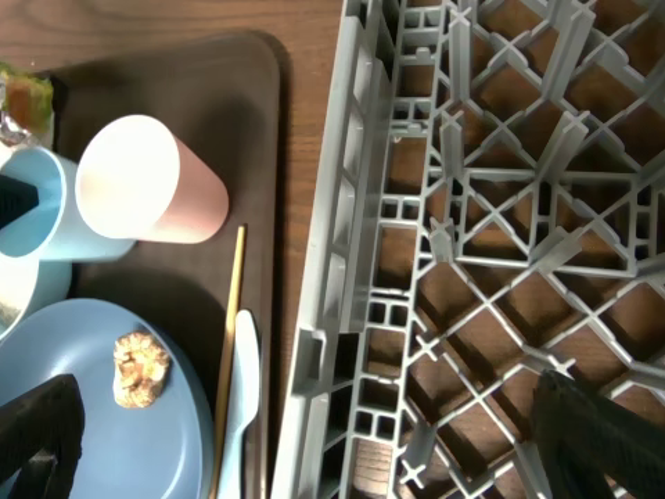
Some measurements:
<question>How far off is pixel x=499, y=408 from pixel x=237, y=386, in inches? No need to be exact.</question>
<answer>That's roughly 7 in.</answer>
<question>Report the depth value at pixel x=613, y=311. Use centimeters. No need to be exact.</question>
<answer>That's 26 cm.</answer>
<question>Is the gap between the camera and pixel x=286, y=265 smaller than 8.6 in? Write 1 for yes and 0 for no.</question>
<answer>0</answer>
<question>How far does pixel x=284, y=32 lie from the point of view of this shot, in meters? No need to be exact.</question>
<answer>That's 0.36 m.</answer>
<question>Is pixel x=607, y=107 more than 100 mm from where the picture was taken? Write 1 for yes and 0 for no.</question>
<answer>1</answer>
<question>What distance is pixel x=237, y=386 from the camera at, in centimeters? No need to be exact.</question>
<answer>31 cm, roughly.</answer>
